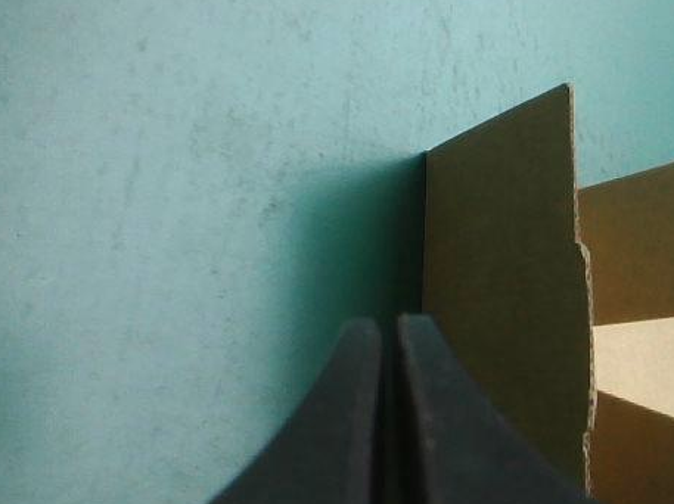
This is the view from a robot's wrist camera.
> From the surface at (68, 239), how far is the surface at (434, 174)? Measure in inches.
about 6.5 in
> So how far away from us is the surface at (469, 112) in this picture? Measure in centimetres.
about 37.3 cm
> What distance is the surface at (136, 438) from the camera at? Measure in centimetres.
about 25.9 cm
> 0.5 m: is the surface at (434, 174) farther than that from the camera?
no
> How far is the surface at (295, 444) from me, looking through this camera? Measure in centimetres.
about 8.3 cm
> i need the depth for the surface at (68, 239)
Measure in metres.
about 0.255 m
